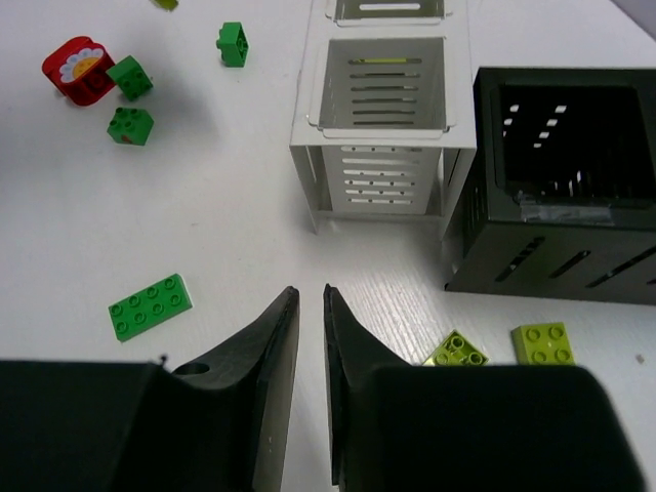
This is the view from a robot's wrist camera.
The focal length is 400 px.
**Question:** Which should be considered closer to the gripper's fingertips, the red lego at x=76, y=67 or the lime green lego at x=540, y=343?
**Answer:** lime green lego

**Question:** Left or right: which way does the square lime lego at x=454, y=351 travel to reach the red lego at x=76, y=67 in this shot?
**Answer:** left

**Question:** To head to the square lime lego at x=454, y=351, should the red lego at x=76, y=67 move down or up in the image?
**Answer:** down

